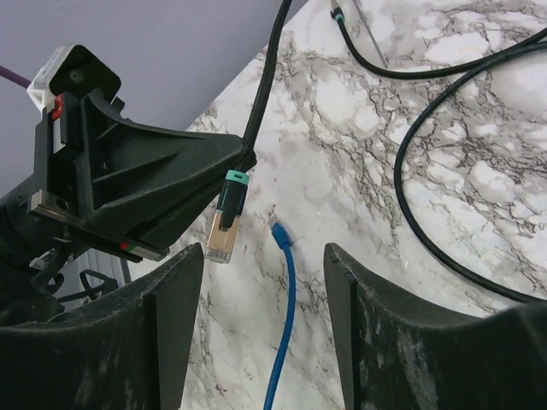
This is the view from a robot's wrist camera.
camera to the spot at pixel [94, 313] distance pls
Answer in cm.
7.4 cm
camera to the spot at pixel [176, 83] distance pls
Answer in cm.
52.6 cm
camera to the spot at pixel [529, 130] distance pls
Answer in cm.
25.2 cm
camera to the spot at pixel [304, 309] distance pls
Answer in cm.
29.4 cm
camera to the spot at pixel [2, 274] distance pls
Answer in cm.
19.7 cm
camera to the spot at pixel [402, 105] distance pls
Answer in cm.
32.5 cm
